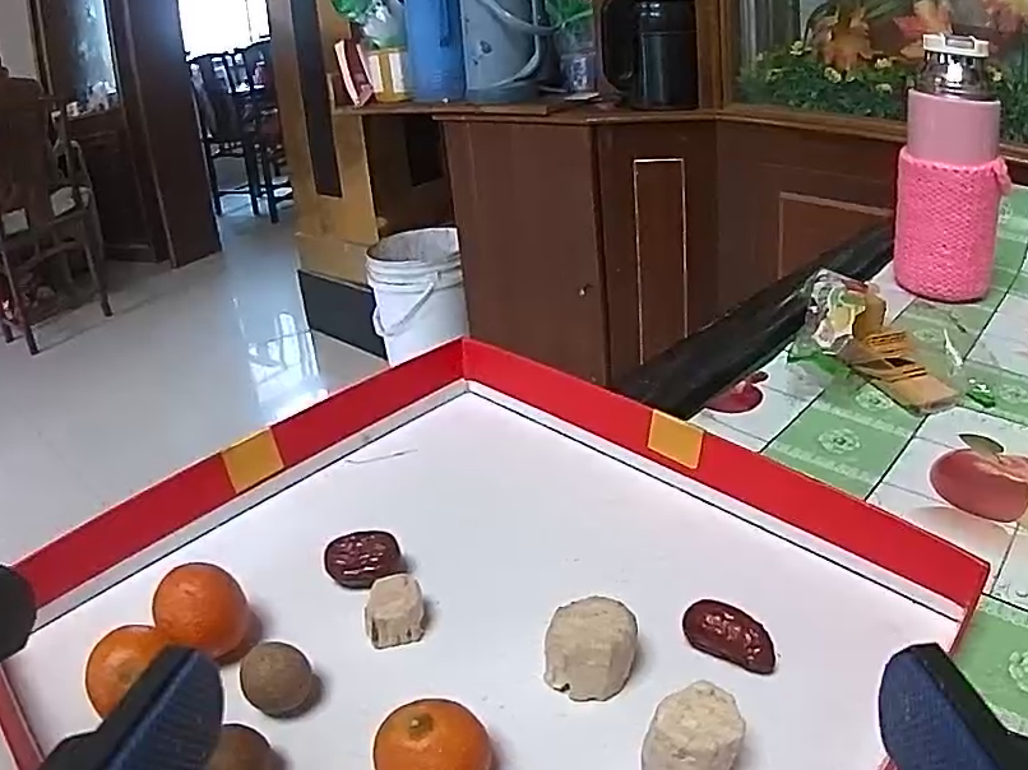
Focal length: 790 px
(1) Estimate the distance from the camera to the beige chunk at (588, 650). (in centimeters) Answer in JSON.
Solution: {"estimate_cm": 21.9}
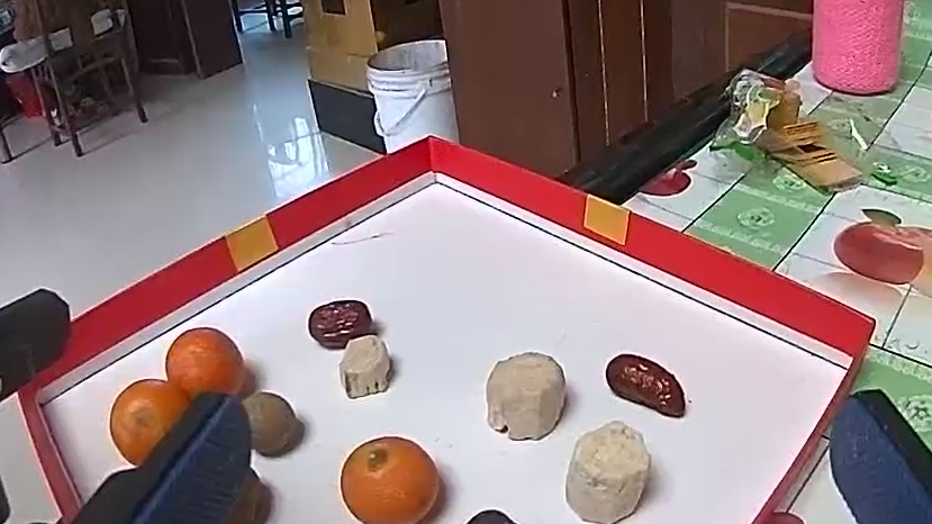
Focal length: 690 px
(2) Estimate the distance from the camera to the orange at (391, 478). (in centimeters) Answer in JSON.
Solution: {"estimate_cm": 19.5}
